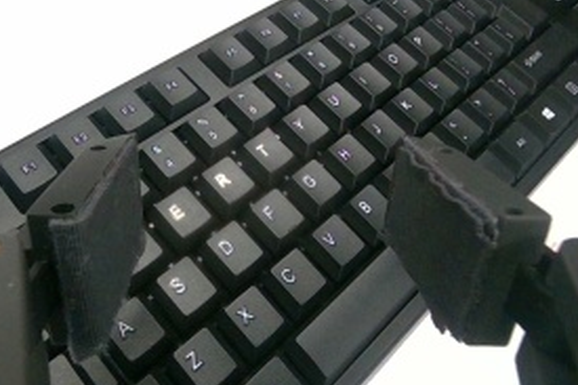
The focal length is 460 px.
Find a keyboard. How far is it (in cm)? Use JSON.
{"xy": [476, 55], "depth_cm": 20.1}
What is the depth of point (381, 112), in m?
0.177
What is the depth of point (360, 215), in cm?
15.3
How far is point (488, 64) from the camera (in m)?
0.199
